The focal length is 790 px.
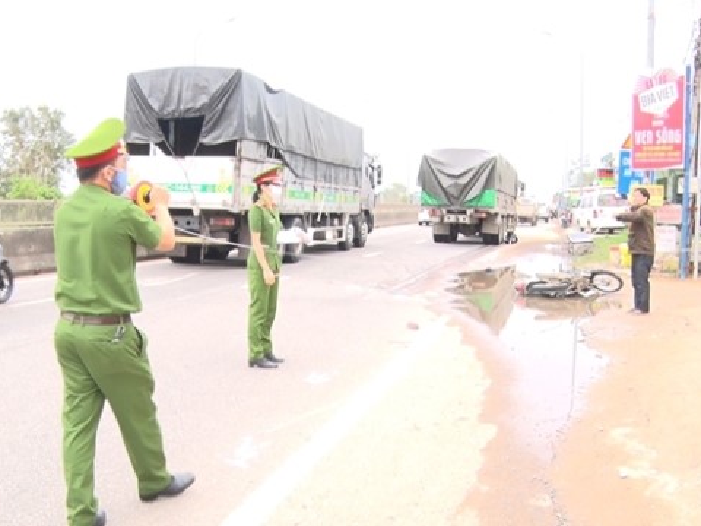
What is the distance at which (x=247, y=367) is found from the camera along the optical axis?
700 cm

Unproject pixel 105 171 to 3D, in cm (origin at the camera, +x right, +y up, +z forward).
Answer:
(-110, 41, 351)

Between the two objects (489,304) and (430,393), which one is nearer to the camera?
(430,393)

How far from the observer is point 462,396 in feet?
20.4

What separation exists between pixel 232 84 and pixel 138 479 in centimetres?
1213

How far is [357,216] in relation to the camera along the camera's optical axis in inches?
923

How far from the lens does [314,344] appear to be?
8218mm

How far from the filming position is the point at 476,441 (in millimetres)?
5075

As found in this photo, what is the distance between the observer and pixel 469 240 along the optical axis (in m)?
30.5

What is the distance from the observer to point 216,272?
1518 cm

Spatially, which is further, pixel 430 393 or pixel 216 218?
pixel 216 218

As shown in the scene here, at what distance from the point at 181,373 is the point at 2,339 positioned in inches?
97.3

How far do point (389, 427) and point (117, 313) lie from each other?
239 cm

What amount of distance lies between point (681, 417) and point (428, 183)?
70.7 ft

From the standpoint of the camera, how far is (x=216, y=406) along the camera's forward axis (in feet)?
18.8

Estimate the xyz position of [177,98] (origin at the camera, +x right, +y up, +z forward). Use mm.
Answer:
(-3393, 3221, 15311)

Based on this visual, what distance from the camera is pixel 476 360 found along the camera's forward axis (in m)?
7.64

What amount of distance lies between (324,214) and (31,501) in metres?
16.5

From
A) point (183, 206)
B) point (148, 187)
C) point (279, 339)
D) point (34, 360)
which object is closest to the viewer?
point (148, 187)

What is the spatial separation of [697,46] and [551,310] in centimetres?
632

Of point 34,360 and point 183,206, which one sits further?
point 183,206

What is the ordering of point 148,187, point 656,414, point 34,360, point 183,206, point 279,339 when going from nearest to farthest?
point 148,187 < point 656,414 < point 34,360 < point 279,339 < point 183,206

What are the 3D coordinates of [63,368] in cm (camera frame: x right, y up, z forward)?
(-132, -49, 359)
